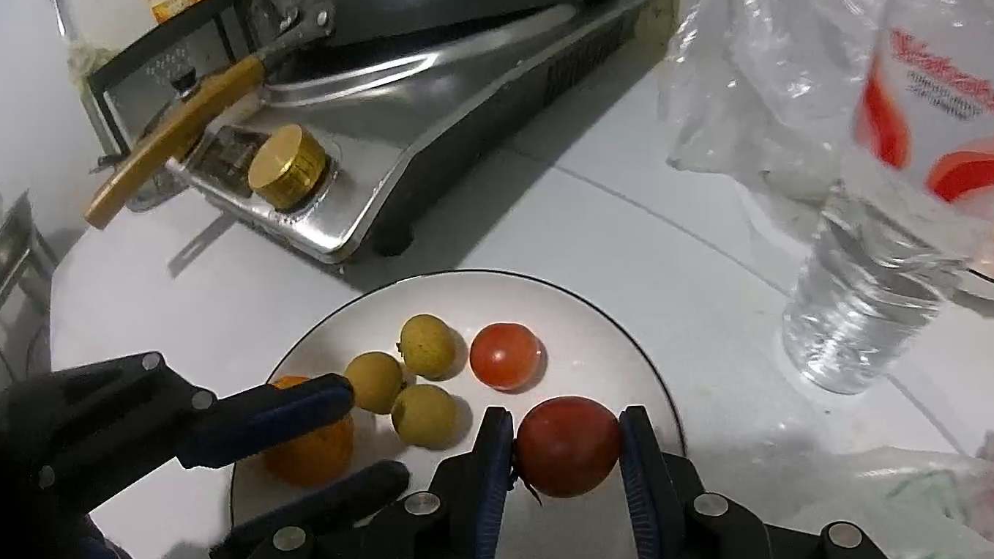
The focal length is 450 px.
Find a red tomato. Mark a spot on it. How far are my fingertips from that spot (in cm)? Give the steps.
Where the fingertips would meet: pixel (567, 424), depth ≈ 12.9 cm
Red tomato: pixel (569, 441), depth ≈ 10.8 cm
Ahead = object depth − fingertip depth = 10.8 − 12.9 = -2.1 cm
Right of the fingertips ≈ 0.0 cm
Down from the fingertips ≈ -0.2 cm
Distance = √(ahead² + right² + down²) = √((-2.1)² + 0.0² + (-0.2)²) = 2.1 cm
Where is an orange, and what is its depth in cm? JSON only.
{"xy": [316, 457], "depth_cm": 14.1}
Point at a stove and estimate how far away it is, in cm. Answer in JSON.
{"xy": [394, 124], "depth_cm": 20.2}
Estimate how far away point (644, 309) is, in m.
0.215
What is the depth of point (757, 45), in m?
0.180
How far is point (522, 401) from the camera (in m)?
0.180
